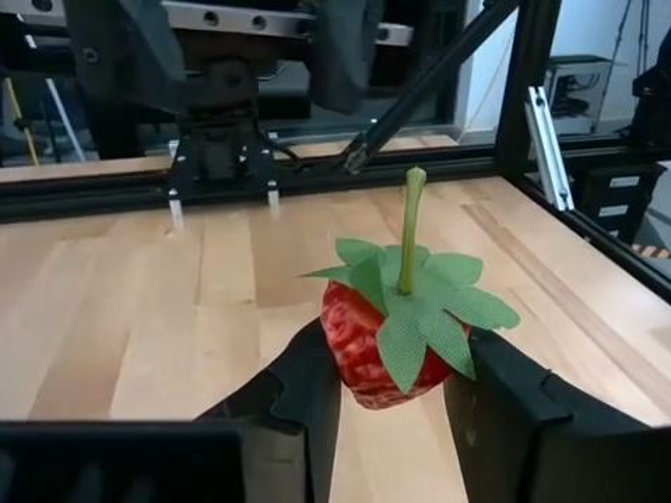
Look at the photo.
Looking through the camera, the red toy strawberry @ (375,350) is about 8.1 cm away.
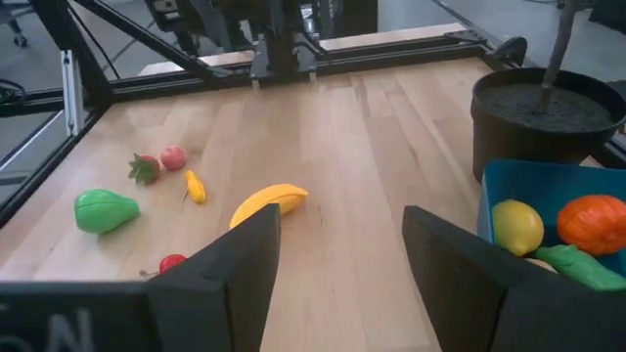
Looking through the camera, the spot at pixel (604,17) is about 255.3 cm away.
